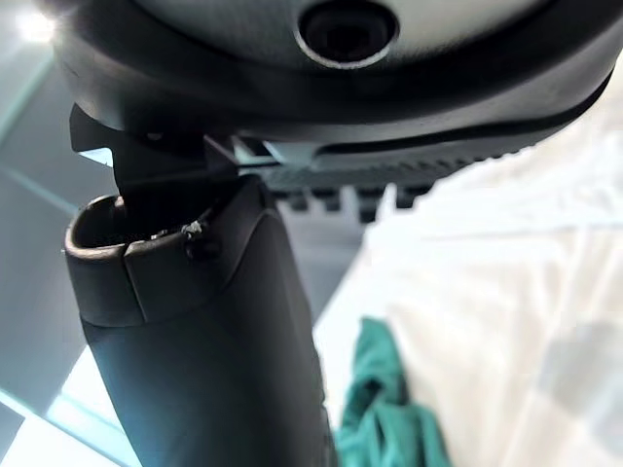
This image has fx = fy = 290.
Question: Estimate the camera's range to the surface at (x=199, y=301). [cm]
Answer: roughly 5.5 centimetres

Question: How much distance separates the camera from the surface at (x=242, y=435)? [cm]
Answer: roughly 6.4 centimetres

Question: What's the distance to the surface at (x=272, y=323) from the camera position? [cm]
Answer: roughly 6.4 centimetres

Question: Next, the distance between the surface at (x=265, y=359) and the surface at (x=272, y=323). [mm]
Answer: roughly 8 millimetres

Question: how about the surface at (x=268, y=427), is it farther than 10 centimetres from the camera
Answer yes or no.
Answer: no

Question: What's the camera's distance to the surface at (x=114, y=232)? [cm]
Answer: roughly 6.1 centimetres

